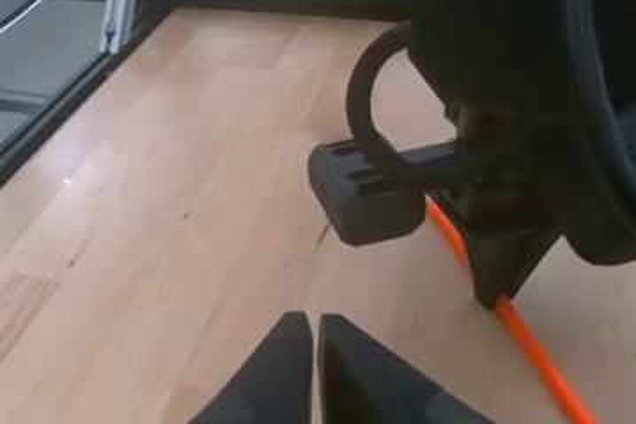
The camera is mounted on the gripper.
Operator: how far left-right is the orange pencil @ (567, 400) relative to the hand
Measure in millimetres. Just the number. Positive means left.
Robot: -127
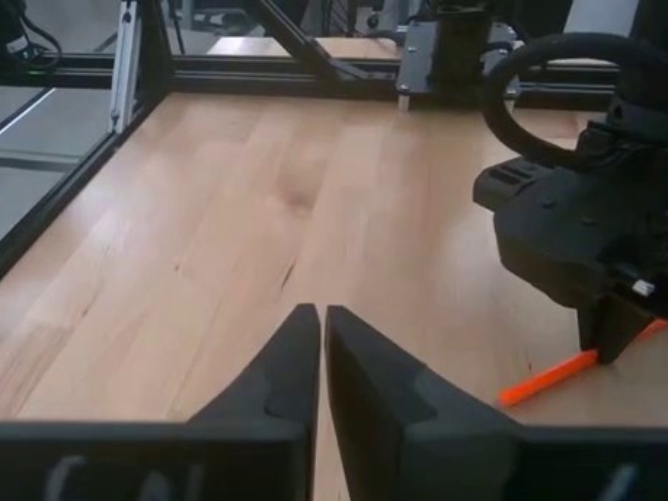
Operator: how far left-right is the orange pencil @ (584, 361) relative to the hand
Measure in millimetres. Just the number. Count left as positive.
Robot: -173
